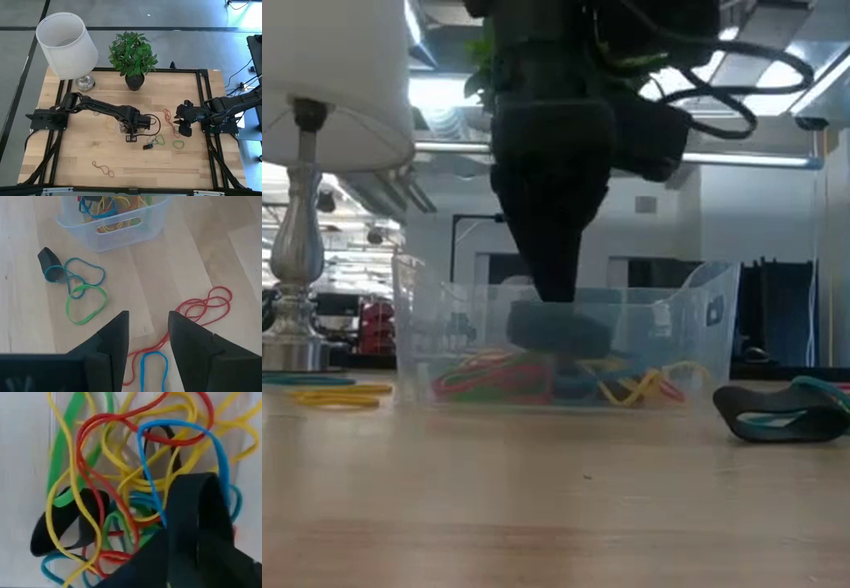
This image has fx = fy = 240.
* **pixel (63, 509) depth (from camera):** 13.5 cm
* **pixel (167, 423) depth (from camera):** 11.4 cm
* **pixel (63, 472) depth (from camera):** 14.7 cm
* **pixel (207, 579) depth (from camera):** 8.4 cm
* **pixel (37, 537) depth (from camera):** 14.5 cm
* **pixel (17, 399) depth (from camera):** 15.5 cm
